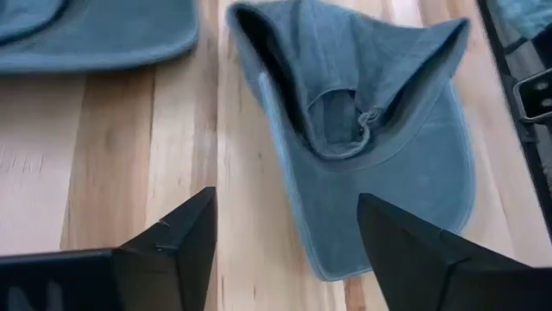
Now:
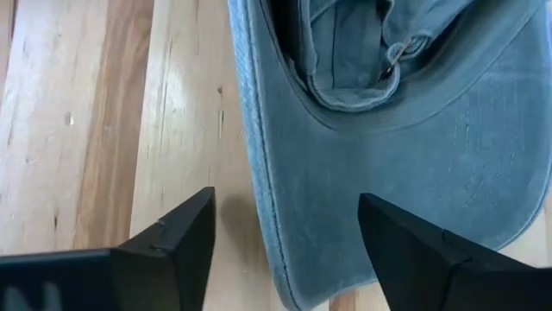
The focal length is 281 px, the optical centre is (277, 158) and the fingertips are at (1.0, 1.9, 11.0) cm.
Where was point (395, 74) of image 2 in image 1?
[366, 131]
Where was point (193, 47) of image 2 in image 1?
[241, 131]
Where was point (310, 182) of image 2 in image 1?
[320, 206]
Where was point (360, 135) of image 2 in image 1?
[349, 172]
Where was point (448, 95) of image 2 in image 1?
[403, 140]
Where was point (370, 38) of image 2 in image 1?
[348, 111]
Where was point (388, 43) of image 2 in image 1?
[361, 112]
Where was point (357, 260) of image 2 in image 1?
[359, 255]
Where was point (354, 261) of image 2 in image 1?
[357, 255]
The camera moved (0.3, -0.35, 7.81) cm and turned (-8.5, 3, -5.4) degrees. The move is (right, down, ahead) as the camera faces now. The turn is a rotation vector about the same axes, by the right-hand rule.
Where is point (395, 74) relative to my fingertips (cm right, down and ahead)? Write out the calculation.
Same point in image 1: (366, 131)
Lens distortion: small
Corrected for the turn = (366, 131) rotated by (8.5, -3, 5.4) degrees = (356, 97)
Shift in x = 356 - 395 = -39 px
Pixels from centre = 356 - 277 = 79 px
Depth = (focal length * move right - pixels from centre * move ahead) / shift = (281 * 0.3 - 79 * 7.81) / (-39) = (84.3 - 616.99) / (-39) = -532.69 / (-39) = 13.7 cm
Right of the camera = (x - centre x) * depth / focal length = (395 - 277) * 13.7 / 281 = 5.8 cm
Down from the camera = (y - centre y) * depth / focal length = (74 - 158) * 13.7 / 281 = -4.1 cm
Offset = (right, down, depth) - fingertips = (5.8, -4.1, 13.7) - (1.0, 1.9, 11.0) = (4.8, -6.0, 2.7) cm
If I closed now, would that point be between the fingertips? no
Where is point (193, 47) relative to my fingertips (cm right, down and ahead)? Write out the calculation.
Same point in image 1: (241, 131)
Lens distortion: small
Corrected for the turn = (241, 131) rotated by (8.5, -3, 5.4) degrees = (230, 84)
Shift in x = 230 - 193 = 37 px
Pixels from centre = 230 - 277 = -47 px
Depth = (focal length * move right - pixels from centre * move ahead) / shift = (281 * 0.3 - (-47) * 7.81) / 37 = (84.3 - (-367.07)) / 37 = 451.37 / 37 = 12.2 cm
Right of the camera = (x - centre x) * depth / focal length = (193 - 277) * 12.2 / 281 = -3.6 cm
Down from the camera = (y - centre y) * depth / focal length = (47 - 158) * 12.2 / 281 = -4.8 cm
Offset = (right, down, depth) - fingertips = (-3.6, -4.8, 12.2) - (1.0, 1.9, 11.0) = (-4.6, -6.7, 1.2) cm
If I closed now, would that point be between the fingertips? no
